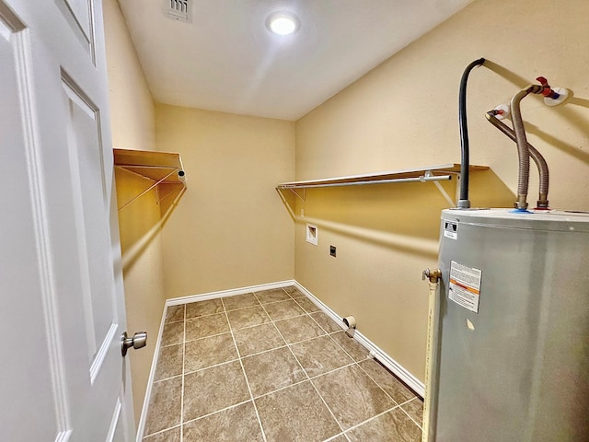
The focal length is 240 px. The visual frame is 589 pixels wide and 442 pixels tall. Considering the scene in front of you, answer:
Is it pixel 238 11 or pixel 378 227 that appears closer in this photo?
pixel 238 11

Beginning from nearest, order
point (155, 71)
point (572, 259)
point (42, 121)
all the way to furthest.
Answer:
point (42, 121), point (572, 259), point (155, 71)

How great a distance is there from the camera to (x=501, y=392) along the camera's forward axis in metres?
0.73

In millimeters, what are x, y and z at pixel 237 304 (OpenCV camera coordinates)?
(-708, 1041, 2957)

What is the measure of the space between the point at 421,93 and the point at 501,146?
0.63m

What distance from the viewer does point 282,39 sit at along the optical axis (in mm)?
1587

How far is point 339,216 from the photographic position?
7.98 ft

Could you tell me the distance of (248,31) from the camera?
4.98 ft

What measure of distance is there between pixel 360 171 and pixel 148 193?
1.84 metres

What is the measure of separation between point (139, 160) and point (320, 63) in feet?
5.05

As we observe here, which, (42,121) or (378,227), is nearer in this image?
(42,121)

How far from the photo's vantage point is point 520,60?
1.10 m

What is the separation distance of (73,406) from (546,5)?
2037 millimetres

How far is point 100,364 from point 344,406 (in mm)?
1493

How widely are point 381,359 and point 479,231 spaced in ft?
5.14

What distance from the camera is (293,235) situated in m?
3.45

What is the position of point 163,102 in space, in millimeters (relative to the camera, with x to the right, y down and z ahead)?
(-1469, -1325, 2650)

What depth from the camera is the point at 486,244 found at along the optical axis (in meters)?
0.76

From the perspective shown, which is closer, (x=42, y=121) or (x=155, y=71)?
(x=42, y=121)

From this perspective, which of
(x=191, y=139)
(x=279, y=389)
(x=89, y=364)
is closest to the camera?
(x=89, y=364)

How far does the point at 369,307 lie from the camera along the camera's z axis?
6.73 feet

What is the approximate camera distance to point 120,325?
0.78 meters

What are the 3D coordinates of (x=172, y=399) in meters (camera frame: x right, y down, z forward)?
(-0.82, 1.20, 1.59)
